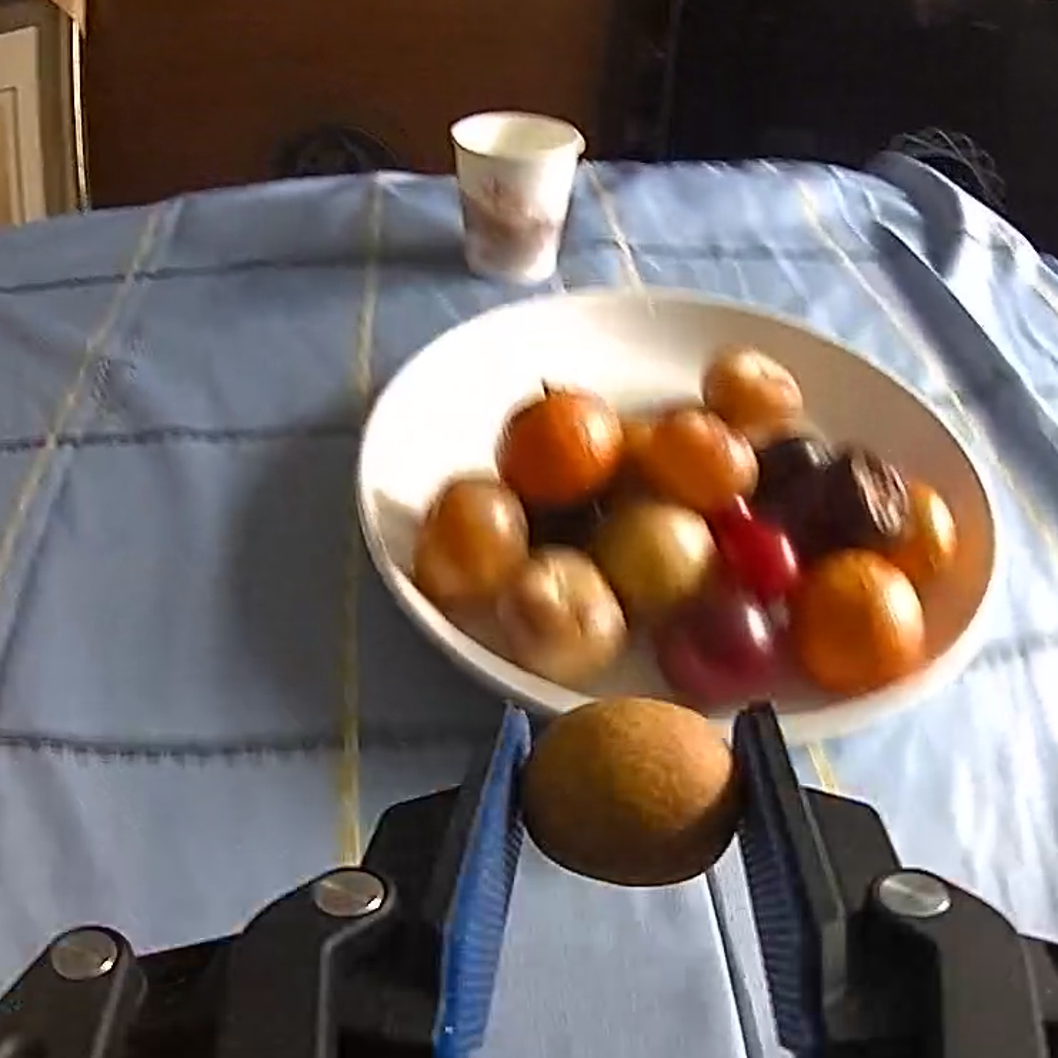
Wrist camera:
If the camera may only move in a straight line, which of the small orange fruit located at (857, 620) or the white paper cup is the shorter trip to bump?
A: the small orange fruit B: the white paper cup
A
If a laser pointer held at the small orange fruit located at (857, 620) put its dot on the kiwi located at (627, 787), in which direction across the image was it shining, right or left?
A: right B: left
B
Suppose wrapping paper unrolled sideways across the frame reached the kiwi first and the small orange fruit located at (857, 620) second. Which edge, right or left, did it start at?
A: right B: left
B
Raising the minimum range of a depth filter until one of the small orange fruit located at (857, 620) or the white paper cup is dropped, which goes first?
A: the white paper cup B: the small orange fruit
B
